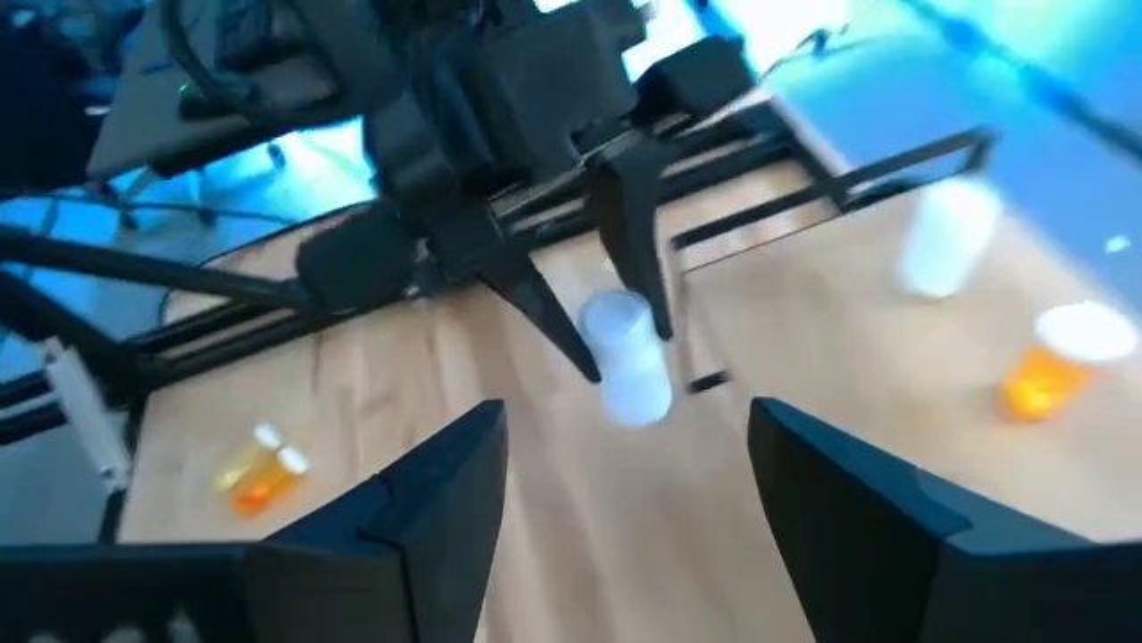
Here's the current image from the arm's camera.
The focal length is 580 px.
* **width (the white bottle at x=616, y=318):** 1.1 inches.
